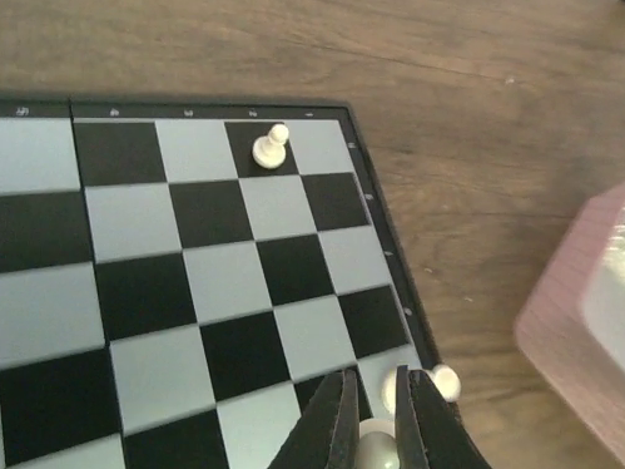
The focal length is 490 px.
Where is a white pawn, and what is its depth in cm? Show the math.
Pixel: (271, 146)
Edge pixels: (263, 135), (285, 157)
Apparent size = sqrt((285 - 263)**2 + (157 - 135)**2) = 31 px
Physical size ~ 1.5 cm
Depth = focal length * physical size / apparent size = 490 * 1.5 / 31 = 23.7 cm
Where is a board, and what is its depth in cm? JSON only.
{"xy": [170, 290], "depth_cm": 19.4}
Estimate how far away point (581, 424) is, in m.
0.29
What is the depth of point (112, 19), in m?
0.25
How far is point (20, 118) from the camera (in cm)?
19.3
